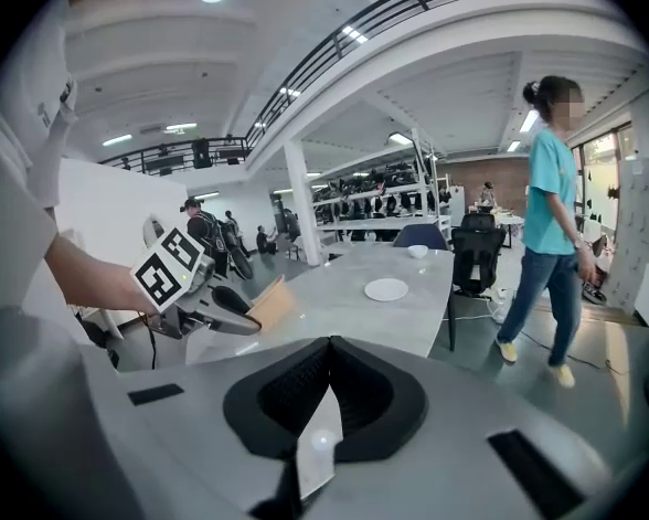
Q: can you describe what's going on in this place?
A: it's a big, bright indoor workspace with a pale table in the middle, shelves full of gear behind it and a railed upper level. someone in a teal t-shirt and jeans is walking past on the right, and an arm on the left is by a device with black and white square markers. a few other people are further back.
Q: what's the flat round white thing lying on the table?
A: a plate
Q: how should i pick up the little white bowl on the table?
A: grip it gently by the rim and keep it level
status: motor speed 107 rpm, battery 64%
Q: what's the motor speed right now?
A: the motor speed is 107 rpm.
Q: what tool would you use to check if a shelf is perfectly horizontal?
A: a spirit level
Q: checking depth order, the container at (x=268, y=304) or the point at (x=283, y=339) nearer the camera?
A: the container at (x=268, y=304)
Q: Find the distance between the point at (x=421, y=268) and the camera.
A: ~69 centimetres
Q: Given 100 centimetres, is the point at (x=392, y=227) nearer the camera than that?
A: no
